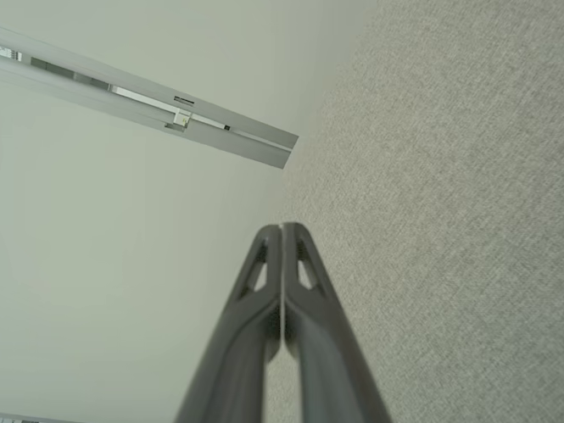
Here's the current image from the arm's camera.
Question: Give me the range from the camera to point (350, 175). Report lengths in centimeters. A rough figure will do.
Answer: 31 centimeters

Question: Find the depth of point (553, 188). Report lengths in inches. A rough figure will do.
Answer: 7 inches

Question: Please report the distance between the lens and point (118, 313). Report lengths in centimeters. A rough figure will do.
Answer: 99 centimeters

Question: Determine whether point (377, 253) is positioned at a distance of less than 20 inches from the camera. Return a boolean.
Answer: True

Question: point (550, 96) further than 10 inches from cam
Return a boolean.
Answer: False

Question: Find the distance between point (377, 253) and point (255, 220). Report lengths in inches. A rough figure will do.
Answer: 25 inches

